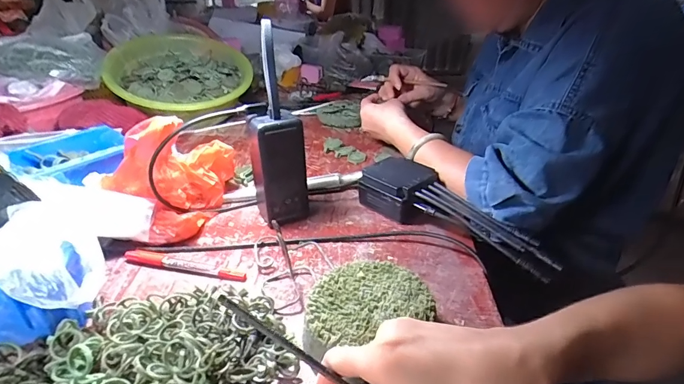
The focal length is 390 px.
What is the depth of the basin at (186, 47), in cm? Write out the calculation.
Opposite edges: (100, 76), (253, 76)
True size across the line of sight ~ 30.8 cm
Size in pixels = 253 - 100 = 153 px
Depth = focal length * true size / size in pixels = 390 * 30.8 / 153 = 78.5 cm
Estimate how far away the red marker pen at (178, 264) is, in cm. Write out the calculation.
Opposite edges: (124, 254), (246, 276)
True size across the line of sight ~ 13.1 cm
Size in pixels = sqrt((246 - 124)**2 + (276 - 254)**2) = 124 px
Depth = focal length * true size / size in pixels = 390 * 13.1 / 124 = 41.2 cm
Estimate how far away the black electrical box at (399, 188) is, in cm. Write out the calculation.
Opposite edges: (358, 182), (420, 213)
True size across the line of sight ~ 8.9 cm
Size in pixels = sqrt((420 - 358)**2 + (213 - 182)**2) = 69 px
Depth = focal length * true size / size in pixels = 390 * 8.9 / 69 = 50.3 cm
